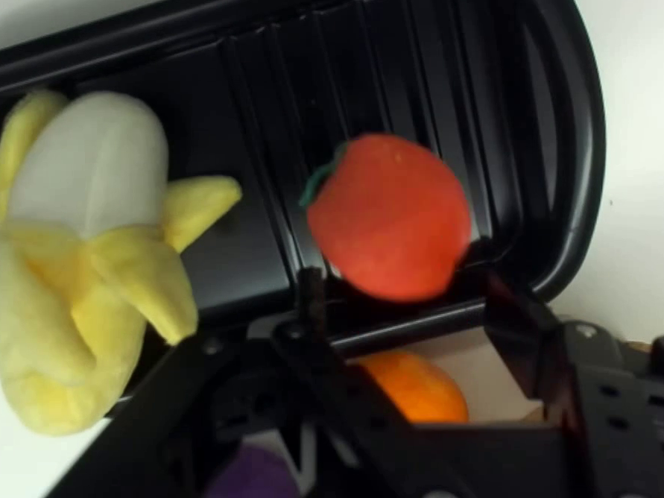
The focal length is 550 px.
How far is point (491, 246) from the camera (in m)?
0.241
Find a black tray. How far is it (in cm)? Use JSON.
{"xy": [314, 53], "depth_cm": 21.8}
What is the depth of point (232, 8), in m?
0.193
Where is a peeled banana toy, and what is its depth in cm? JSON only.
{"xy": [99, 224], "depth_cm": 19.2}
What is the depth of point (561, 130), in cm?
20.4
